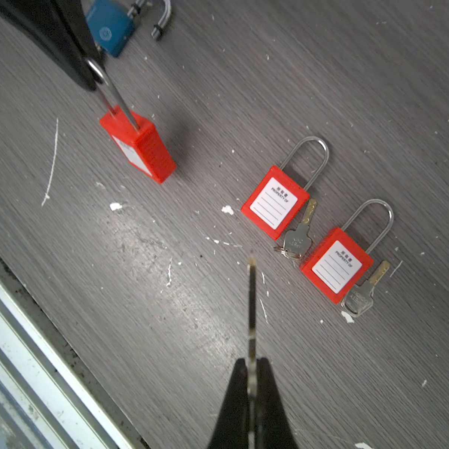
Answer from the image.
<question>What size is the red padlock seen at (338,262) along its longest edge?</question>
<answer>Physically, the red padlock seen at (338,262) is about 0.093 meters in length.</answer>
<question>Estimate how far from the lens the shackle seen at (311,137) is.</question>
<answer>The photo places the shackle seen at (311,137) at a depth of 0.210 meters.</answer>
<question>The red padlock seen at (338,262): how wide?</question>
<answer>From the image, the width of the red padlock seen at (338,262) is estimated at 0.040 meters.</answer>
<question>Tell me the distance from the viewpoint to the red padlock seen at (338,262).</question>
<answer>The red padlock seen at (338,262) is at a depth of 0.200 meters.</answer>
